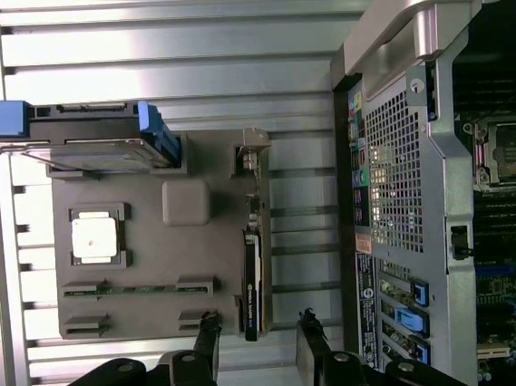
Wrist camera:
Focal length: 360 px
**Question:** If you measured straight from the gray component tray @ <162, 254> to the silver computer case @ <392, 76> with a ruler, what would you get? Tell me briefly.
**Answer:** Best guess: 260 mm.

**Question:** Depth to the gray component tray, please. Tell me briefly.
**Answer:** Somewhere near 362 mm.

